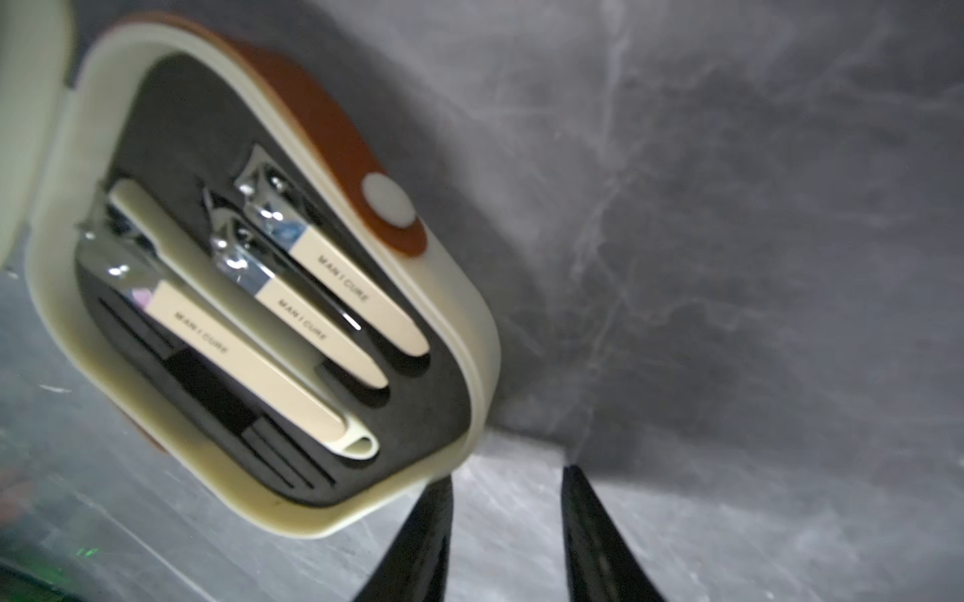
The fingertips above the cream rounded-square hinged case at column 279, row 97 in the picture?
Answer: No.
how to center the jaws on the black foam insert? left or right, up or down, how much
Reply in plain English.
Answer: To center the black foam insert on the tool axis, the gripper moves 58 millimeters to the left and 86 millimeters up.
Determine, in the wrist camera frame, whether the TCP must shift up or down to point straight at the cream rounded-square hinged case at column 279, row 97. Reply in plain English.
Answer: To point right at the cream rounded-square hinged case at column 279, row 97, the image-frame shift for the gripper is up.
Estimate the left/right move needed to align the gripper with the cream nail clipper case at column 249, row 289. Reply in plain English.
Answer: Measured sideways from the fingers, the position of the cream nail clipper case at column 249, row 289 is 54 millimeters to the left.
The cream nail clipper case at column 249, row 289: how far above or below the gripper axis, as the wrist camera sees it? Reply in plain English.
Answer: In the wrist camera image, the vertical offset of the cream nail clipper case at column 249, row 289 from the gripper's pointing line is 55 millimeters up.
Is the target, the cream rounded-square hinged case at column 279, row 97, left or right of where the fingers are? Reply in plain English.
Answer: In the photo, the cream rounded-square hinged case at column 279, row 97 is found to the left of the gripper.
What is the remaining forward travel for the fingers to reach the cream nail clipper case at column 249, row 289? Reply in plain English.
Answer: The along-axis distance from the fingertips to the cream nail clipper case at column 249, row 289 works out to 6 millimeters.
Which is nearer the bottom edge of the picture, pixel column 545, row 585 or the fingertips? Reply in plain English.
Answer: Pixel column 545, row 585 is nearer the bottom of the picture than the fingertips.
